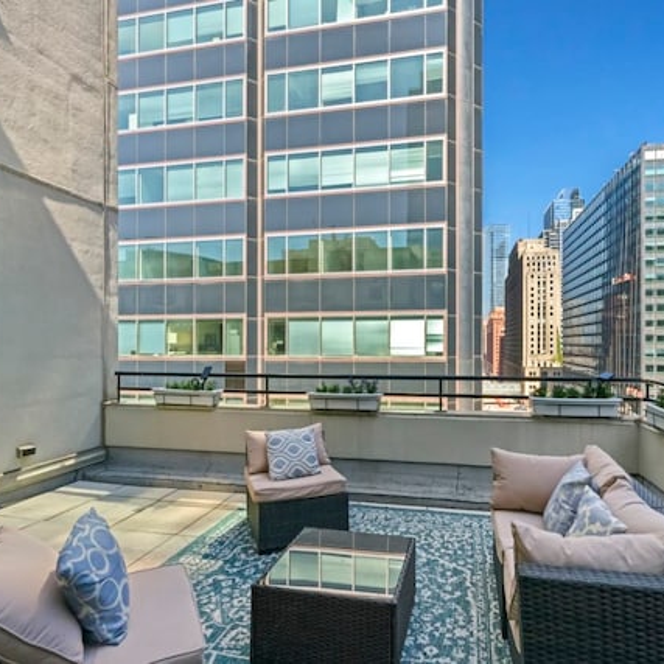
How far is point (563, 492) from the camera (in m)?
2.451
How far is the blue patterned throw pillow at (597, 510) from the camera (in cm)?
206.7
